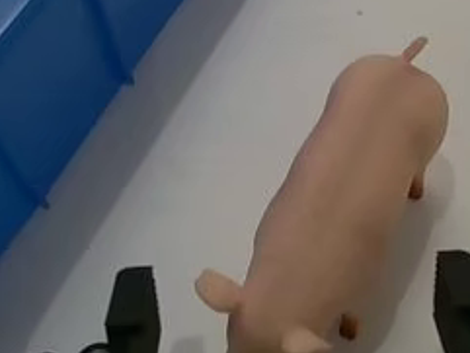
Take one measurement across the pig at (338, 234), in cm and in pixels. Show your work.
True size ≈ 2.9 cm
Edge pixels: (277, 191), (384, 266)
Apparent size = √((384 - 277)² + (266 - 191)²) = 131 px
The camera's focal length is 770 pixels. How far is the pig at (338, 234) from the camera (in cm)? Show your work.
Distance = focal length · true size / apparent size = 770 · 2.9 / 131 = 17.0 cm
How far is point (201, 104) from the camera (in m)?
0.241
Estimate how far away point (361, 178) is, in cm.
17.0
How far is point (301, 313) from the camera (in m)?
0.157
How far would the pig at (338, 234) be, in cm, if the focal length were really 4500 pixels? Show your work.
Distance = focal length · true size / apparent size = 4500 · 2.9 / 131 = 99.6 cm
